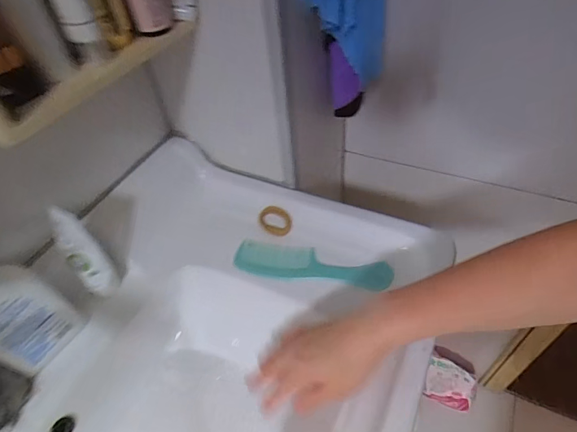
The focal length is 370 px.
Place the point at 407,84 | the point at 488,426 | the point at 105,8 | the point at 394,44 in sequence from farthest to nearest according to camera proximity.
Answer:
the point at 488,426, the point at 407,84, the point at 394,44, the point at 105,8

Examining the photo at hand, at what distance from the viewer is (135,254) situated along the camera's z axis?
0.538 m

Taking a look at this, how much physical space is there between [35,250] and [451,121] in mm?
697

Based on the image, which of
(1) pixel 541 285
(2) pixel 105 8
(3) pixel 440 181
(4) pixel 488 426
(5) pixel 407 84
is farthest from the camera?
(4) pixel 488 426

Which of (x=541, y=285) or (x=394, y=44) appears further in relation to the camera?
(x=394, y=44)

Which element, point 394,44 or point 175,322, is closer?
point 175,322

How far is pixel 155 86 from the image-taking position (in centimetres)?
55.0

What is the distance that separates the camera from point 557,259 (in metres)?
0.303

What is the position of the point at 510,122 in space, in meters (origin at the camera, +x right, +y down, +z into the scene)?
(0.409, -0.173, 0.690)

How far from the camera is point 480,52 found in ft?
1.996

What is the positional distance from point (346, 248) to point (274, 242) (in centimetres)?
11.0

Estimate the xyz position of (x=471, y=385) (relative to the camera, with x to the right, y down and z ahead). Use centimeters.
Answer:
(55.8, 51.9, 114.5)

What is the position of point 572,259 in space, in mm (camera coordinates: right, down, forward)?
(227, 35, 299)

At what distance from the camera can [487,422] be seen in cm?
112.6

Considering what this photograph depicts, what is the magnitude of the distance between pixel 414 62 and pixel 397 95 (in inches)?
2.76

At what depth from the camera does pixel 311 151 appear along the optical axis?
2.564ft

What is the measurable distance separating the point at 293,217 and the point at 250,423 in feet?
0.944

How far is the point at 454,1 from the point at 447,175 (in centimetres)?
30.0

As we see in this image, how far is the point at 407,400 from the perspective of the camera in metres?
0.383

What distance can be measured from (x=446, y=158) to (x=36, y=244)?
690mm

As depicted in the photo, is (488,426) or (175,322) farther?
(488,426)

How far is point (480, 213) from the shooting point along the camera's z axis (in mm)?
729

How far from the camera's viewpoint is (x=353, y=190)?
2.737 ft
